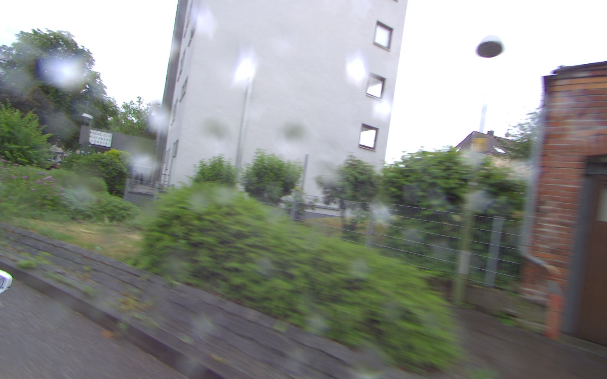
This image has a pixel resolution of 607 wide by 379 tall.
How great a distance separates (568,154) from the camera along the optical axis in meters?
4.26

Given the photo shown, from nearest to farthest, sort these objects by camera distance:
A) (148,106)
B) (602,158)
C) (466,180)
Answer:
1. (602,158)
2. (466,180)
3. (148,106)

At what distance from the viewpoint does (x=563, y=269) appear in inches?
166

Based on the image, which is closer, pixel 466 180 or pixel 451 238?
pixel 466 180

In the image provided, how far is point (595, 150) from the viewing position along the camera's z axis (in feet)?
13.5

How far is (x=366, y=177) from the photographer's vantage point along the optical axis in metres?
7.25

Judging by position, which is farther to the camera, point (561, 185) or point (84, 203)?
point (84, 203)

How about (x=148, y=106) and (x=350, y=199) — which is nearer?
(x=350, y=199)

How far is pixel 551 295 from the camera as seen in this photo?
14.0 feet

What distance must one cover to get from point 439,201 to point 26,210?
809 centimetres

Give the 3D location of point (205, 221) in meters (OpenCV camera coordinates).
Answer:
(-1.16, 0.26, 3.63)

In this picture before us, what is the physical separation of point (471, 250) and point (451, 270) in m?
0.50

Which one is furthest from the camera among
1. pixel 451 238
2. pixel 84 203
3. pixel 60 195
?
pixel 84 203

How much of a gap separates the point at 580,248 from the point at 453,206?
1.85 metres

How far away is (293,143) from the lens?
15.1m

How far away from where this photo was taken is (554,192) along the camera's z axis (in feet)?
14.3

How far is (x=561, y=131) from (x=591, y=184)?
803 millimetres

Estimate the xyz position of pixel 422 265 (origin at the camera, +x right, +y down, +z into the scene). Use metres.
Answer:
(2.12, 1.17, 5.64)

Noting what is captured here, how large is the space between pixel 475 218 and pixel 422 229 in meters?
0.92

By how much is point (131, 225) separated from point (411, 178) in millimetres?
6034

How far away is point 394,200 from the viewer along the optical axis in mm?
6811

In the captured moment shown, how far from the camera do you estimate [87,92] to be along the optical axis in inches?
1483

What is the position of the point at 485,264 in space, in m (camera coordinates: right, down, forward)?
(3.00, 1.06, 5.19)
